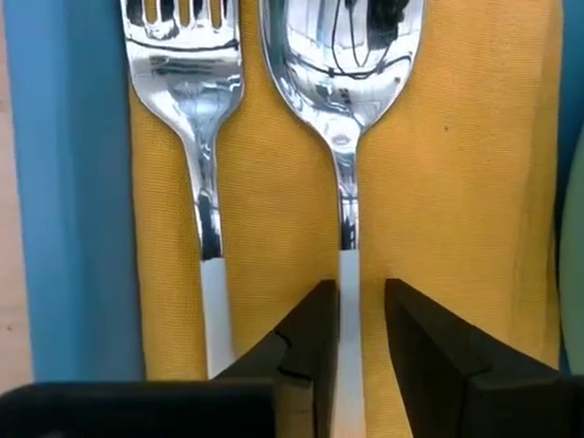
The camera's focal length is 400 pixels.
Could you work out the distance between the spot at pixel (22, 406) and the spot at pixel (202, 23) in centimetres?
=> 8.0 cm.
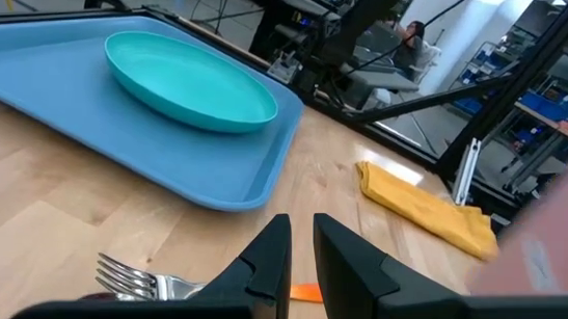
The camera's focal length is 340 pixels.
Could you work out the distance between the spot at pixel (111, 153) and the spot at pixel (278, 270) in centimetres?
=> 29.3 cm.
